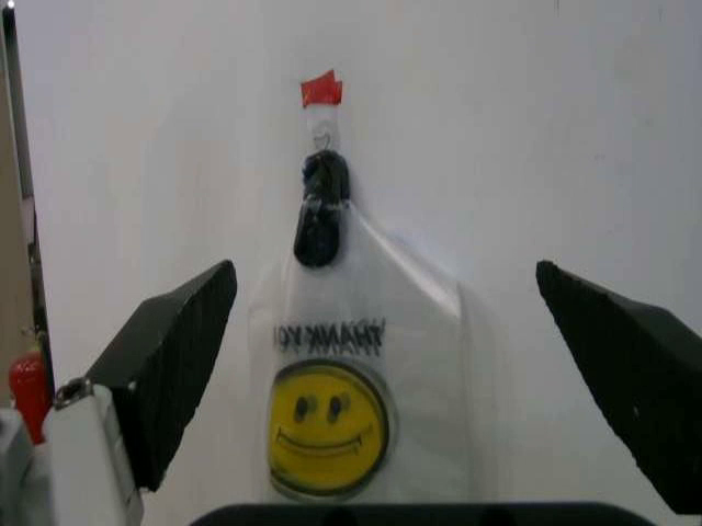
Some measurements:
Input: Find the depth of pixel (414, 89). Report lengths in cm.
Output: Around 40 cm.
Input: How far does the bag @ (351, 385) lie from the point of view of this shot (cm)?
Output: 41 cm or so.
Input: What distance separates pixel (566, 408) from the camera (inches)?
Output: 14 in or so.
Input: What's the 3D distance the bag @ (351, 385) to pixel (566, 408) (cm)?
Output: Roughly 22 cm in a straight line.
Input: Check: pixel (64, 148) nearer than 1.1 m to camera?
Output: Yes.
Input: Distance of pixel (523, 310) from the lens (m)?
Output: Roughly 0.36 m.
